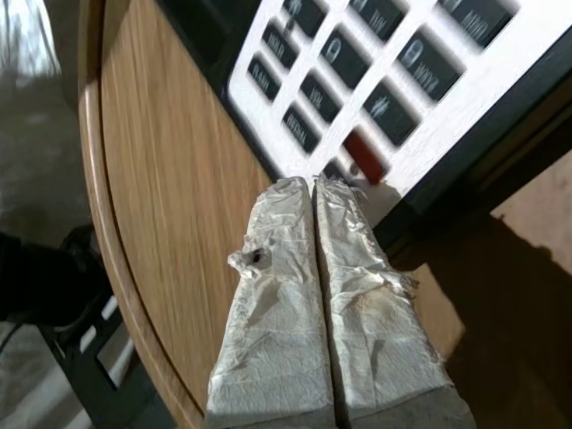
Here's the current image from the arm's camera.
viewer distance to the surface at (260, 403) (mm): 69
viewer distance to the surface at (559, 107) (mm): 109
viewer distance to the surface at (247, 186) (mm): 219
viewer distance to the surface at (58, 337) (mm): 541
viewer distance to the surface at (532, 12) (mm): 100
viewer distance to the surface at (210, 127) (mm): 236
